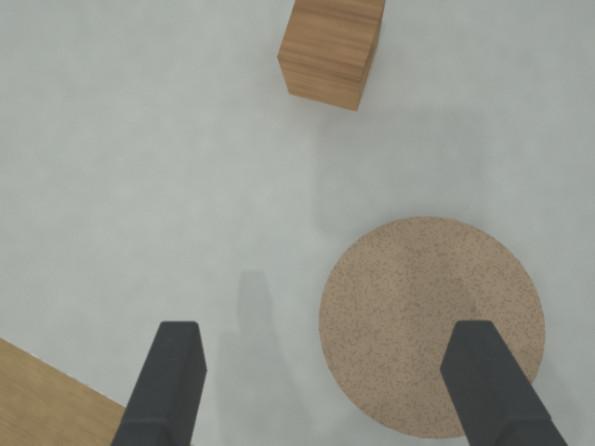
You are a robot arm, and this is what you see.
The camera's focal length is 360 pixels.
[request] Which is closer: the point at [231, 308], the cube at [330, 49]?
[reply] cube at [330, 49]
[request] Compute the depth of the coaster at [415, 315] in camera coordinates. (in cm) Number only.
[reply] 15.7
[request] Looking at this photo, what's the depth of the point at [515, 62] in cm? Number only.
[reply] 16.4
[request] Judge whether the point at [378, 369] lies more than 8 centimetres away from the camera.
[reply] yes
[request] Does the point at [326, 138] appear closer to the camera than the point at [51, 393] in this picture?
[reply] yes
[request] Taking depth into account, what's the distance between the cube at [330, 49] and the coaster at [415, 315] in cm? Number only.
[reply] 11.5
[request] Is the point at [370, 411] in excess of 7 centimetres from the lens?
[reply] yes
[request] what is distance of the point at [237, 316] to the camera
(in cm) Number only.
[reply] 17.0
